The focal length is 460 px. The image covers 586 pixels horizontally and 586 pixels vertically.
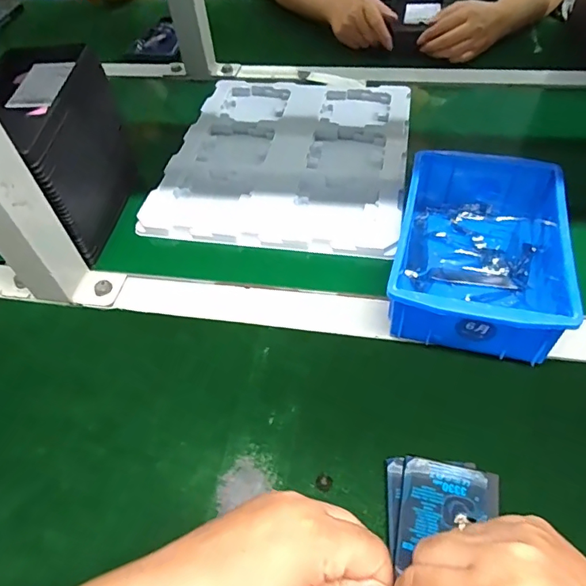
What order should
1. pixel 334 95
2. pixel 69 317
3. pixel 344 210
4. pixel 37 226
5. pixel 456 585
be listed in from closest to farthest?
1. pixel 456 585
2. pixel 37 226
3. pixel 69 317
4. pixel 344 210
5. pixel 334 95

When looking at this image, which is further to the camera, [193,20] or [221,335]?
[193,20]

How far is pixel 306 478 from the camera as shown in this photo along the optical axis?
32.0cm

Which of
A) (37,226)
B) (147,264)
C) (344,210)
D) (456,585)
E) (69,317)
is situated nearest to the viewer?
(456,585)

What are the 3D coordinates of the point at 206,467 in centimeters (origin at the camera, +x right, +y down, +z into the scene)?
(-6.2, 12.5, 32.9)

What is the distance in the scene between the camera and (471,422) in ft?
1.120

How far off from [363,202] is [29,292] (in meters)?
0.354

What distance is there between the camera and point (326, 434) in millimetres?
339

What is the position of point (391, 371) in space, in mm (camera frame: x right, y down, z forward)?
(80, 63, 372)

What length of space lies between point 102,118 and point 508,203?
0.426 meters

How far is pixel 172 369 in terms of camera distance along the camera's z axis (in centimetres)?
38.9

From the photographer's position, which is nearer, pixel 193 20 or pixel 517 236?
pixel 517 236

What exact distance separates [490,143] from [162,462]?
0.555 metres

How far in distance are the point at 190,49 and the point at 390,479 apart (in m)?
0.664

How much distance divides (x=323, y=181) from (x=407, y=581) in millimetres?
418

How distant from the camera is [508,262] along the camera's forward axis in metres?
0.423

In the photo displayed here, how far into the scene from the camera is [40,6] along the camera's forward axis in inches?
37.81

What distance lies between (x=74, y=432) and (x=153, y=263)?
27.0 centimetres

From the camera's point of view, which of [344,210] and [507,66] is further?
[507,66]

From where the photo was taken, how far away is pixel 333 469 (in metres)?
0.323

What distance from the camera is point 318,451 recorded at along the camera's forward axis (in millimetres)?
332

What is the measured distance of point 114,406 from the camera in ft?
1.203

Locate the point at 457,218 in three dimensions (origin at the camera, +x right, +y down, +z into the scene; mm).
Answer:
(168, -76, 472)
